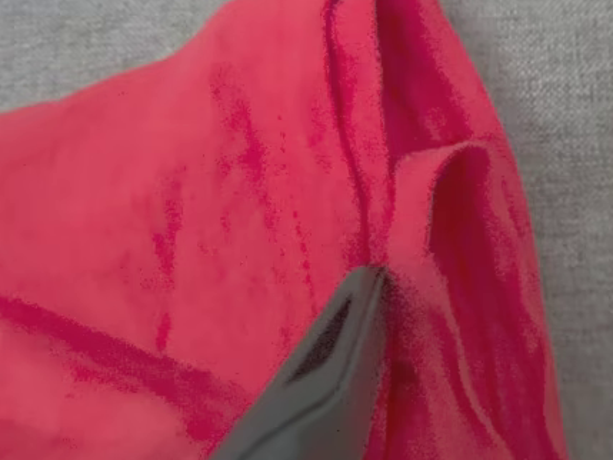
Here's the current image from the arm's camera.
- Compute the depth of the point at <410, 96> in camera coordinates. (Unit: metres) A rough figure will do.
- approx. 0.11 metres
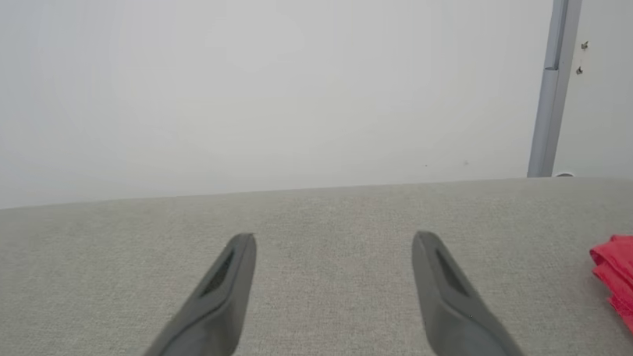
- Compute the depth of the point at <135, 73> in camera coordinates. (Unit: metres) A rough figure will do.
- approx. 0.57 metres
